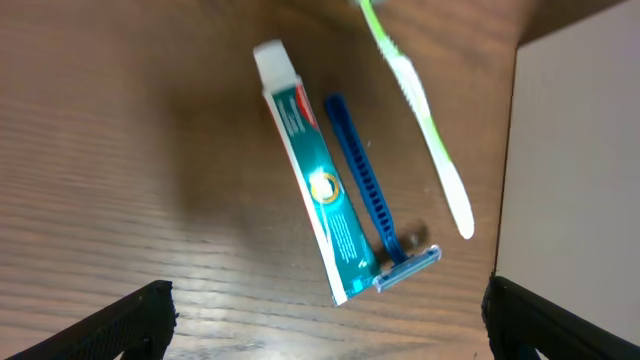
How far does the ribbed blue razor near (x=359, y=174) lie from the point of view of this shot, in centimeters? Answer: The ribbed blue razor near (x=359, y=174) sits about 18.5cm away.
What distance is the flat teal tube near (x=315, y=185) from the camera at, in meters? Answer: Estimated at 0.168m.
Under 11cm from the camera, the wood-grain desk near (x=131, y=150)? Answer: nope
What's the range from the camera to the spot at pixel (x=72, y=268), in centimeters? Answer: Depth: 16.2cm.
